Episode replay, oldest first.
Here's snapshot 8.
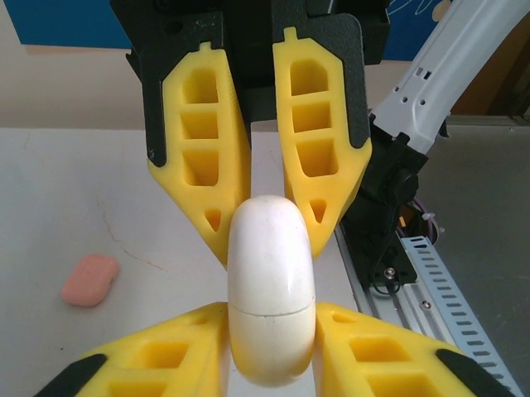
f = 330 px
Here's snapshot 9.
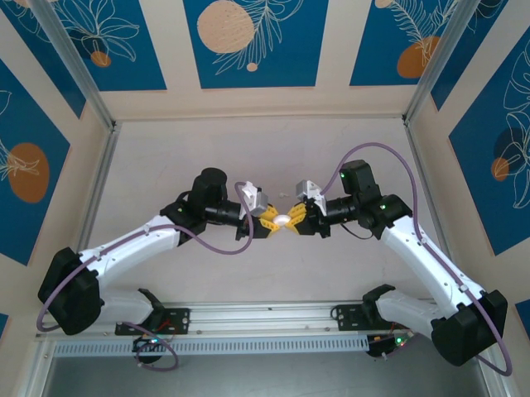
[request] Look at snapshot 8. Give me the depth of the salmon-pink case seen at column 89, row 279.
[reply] 34.3 cm
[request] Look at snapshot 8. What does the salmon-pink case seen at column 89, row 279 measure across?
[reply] 4.5 cm
